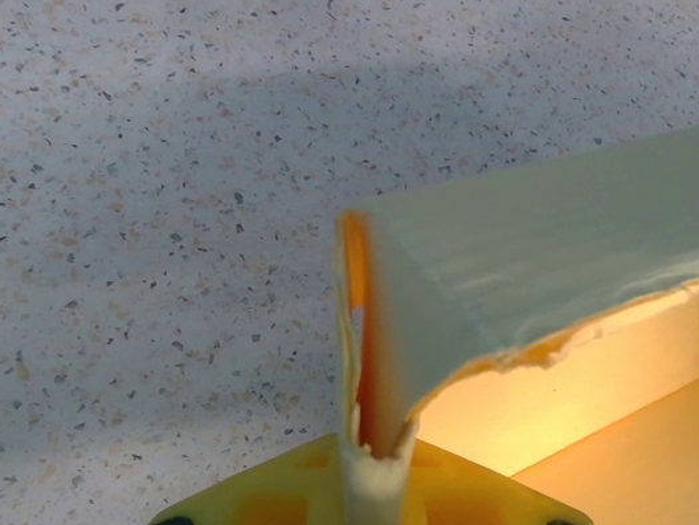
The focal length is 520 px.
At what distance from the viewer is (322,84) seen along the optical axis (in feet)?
0.71

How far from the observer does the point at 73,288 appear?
0.557ft

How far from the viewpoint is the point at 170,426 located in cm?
16.4

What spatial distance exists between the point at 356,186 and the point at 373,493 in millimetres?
155

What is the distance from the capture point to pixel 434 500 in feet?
0.23

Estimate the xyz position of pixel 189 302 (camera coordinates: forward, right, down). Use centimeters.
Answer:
(17.7, -5.4, 1.4)

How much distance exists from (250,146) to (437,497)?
15.9 centimetres

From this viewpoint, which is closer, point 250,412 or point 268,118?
point 250,412

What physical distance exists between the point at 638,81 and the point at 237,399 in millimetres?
248

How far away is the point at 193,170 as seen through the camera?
19.1 centimetres

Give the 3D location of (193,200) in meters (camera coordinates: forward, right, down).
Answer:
(0.188, -0.056, -0.022)

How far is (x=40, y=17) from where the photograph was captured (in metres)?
0.20

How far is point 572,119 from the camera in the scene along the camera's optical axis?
242 millimetres

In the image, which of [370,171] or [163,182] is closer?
[163,182]

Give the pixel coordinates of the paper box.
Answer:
(575, 260)

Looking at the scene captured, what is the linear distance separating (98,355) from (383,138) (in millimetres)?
134

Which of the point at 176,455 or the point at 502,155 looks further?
the point at 502,155

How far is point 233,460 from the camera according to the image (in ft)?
0.54
